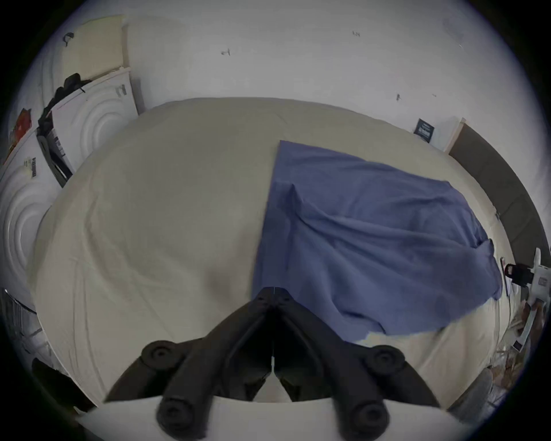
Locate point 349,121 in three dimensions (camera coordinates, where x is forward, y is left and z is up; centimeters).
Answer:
(51.3, -28.3, 38.5)

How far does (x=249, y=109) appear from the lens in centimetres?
49.5

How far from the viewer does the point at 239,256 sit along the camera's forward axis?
0.559ft

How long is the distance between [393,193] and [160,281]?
379 millimetres

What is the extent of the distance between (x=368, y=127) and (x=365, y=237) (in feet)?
1.900

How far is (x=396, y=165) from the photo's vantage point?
1.088 feet

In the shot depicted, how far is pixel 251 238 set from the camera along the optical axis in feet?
0.604

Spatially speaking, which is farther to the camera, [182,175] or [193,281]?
[182,175]

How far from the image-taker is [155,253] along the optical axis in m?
0.162

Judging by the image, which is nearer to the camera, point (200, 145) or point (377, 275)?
point (377, 275)

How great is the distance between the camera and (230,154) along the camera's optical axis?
0.938 ft

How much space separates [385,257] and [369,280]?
0.136ft

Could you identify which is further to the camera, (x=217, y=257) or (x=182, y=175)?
(x=182, y=175)

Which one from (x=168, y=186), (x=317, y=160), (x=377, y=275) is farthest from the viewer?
(x=317, y=160)

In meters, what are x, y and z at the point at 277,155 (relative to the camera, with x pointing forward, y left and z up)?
(0.287, -0.003, 0.123)

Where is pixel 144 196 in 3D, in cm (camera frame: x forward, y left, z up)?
(21.3, 22.1, 4.1)

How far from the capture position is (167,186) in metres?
0.229

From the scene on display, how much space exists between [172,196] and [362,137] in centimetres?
51.8

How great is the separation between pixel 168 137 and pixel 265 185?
35.1cm

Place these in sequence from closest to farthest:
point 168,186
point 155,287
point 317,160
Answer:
point 155,287, point 168,186, point 317,160

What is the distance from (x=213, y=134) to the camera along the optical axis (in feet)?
1.130

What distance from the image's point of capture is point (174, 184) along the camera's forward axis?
23.1 centimetres

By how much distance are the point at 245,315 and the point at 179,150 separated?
14.20 inches
